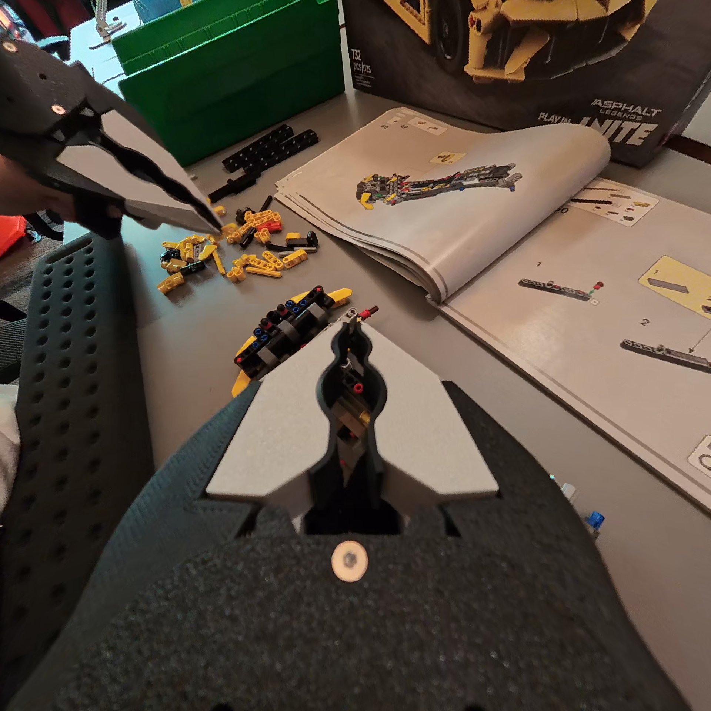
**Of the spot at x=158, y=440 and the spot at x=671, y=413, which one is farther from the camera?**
spot at x=158, y=440

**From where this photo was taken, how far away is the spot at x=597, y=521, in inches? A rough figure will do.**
6

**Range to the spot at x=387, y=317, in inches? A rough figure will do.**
9

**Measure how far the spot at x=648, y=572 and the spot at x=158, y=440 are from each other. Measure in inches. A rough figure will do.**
12

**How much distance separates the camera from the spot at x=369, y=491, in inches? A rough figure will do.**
7

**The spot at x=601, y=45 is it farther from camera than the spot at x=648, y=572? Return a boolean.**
True

